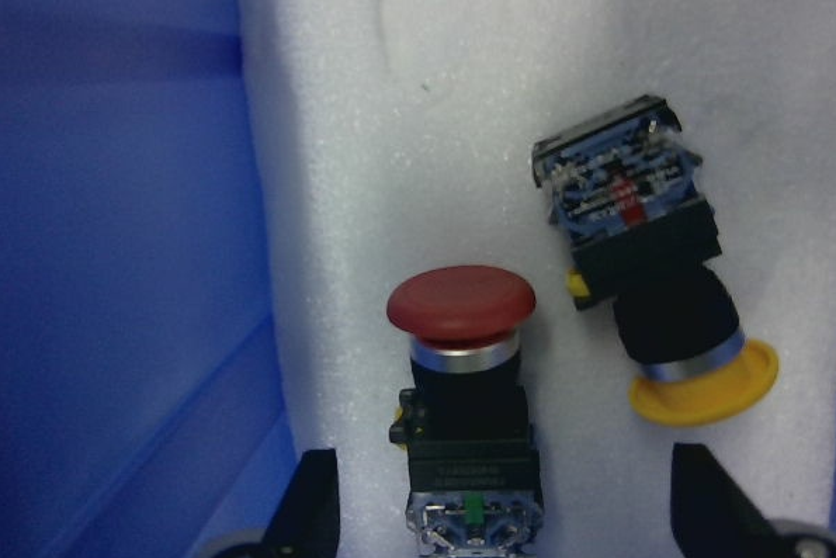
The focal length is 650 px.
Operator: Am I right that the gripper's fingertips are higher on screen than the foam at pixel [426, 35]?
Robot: no
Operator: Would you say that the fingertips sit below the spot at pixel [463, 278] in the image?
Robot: yes
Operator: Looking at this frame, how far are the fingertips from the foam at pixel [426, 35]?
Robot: about 12.5 cm
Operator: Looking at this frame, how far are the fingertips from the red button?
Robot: about 4.7 cm
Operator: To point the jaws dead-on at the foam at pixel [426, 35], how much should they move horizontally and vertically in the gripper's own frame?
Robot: left by 2.0 cm / up by 11.3 cm
